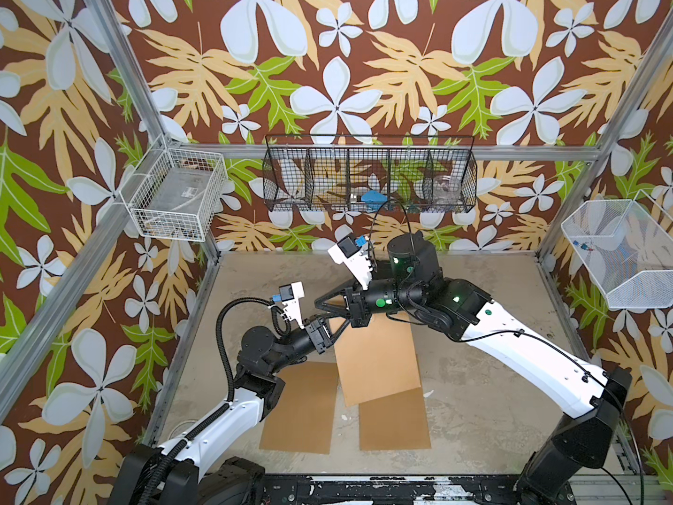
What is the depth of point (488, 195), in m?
1.085
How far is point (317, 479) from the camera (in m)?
0.788
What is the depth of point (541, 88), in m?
0.842
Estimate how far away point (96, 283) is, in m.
0.717
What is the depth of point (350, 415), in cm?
87.3
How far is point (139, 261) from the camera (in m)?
0.860
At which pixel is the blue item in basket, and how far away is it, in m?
(376, 200), 0.955 m
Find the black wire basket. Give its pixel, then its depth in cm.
(325, 174), 101.8 cm
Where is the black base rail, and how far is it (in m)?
(297, 496), 0.761 m
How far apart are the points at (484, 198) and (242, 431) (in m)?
0.946
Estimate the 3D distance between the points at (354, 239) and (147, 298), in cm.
64.2
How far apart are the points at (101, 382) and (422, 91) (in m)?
0.983
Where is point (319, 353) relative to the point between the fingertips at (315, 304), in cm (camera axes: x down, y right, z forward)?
9.3, 0.5, 2.6
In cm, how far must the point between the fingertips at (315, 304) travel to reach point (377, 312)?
12.0
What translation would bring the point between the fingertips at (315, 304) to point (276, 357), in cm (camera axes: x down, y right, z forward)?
9.7, -7.1, 0.3
